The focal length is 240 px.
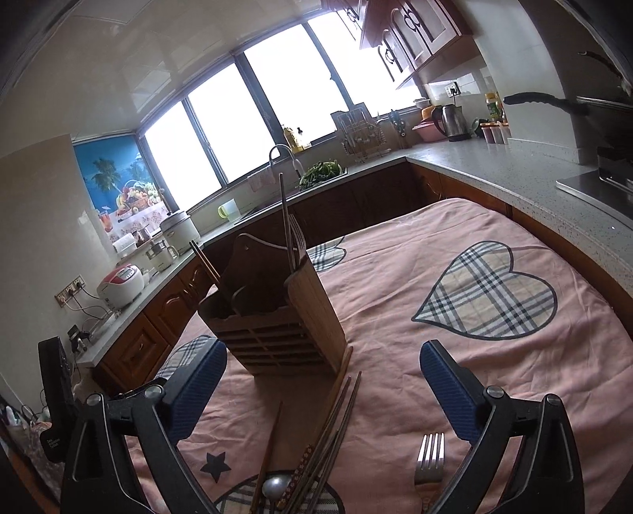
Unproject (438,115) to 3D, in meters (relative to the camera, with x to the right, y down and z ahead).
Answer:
(0.688, -0.914, 1.094)

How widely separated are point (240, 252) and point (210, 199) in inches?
84.80

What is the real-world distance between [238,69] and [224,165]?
96.7 centimetres

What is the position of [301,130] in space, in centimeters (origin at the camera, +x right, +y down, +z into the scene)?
(-16.1, -110.9, 169.1)

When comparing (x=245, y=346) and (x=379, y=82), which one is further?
(x=379, y=82)

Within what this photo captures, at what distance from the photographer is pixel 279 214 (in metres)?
1.41

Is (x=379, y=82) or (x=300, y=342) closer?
(x=300, y=342)

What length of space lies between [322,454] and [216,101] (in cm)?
250.9

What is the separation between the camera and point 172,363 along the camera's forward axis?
44.3cm

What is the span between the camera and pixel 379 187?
1.28 meters

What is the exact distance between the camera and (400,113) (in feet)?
5.08

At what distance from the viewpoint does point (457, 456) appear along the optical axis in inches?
5.13

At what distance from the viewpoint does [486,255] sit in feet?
1.03

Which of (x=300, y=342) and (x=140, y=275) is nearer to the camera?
(x=300, y=342)

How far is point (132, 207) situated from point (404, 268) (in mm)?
2321

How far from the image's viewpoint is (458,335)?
24.1 centimetres

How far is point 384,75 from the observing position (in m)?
1.42
